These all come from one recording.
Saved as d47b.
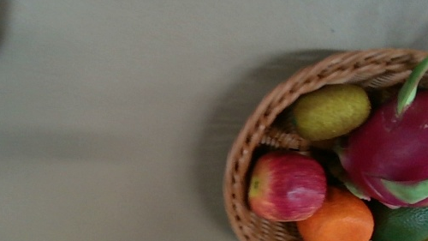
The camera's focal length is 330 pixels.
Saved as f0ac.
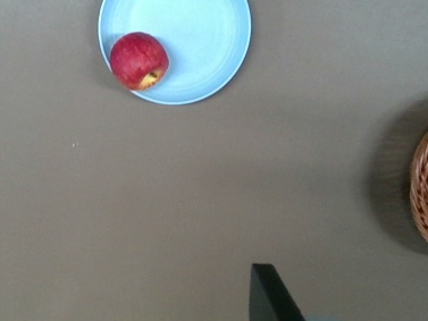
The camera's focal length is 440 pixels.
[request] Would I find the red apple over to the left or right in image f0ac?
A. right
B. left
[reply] B
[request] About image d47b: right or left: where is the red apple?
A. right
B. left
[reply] A
